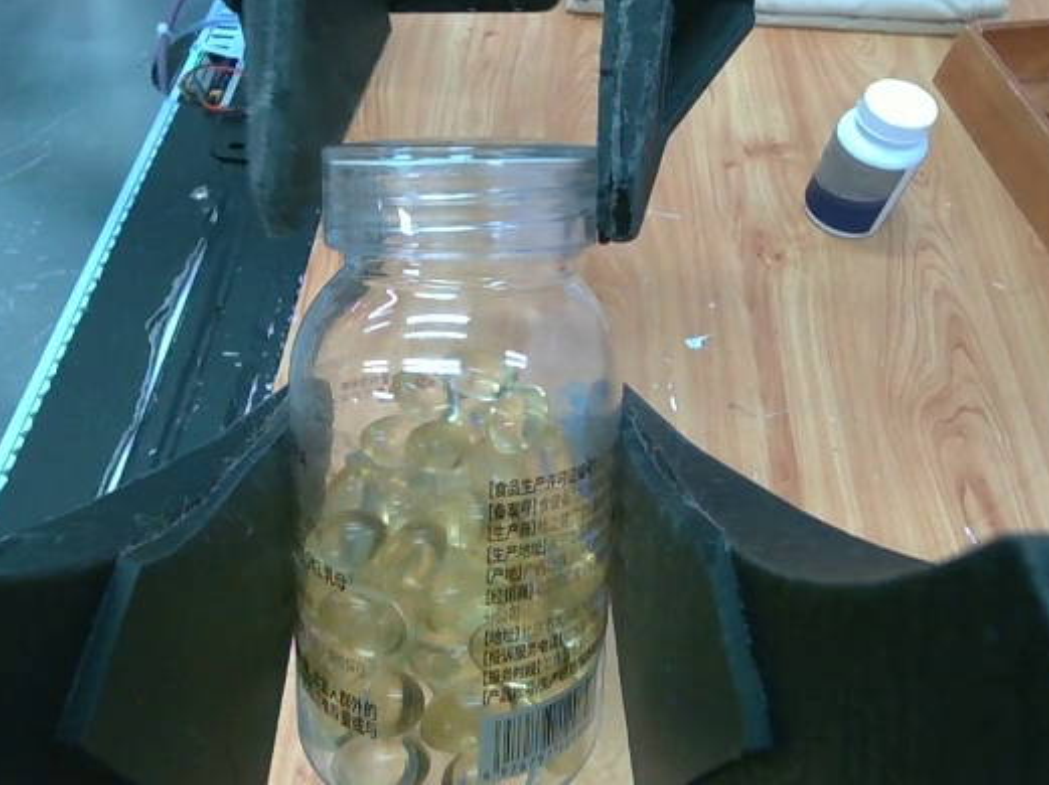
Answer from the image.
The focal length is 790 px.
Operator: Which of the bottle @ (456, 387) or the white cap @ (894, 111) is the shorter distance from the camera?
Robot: The bottle is the nearer one.
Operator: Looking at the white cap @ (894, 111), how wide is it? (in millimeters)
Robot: Close to 37 millimeters.
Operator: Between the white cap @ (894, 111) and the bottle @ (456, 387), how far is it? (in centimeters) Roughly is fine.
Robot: Approximately 40 centimeters.
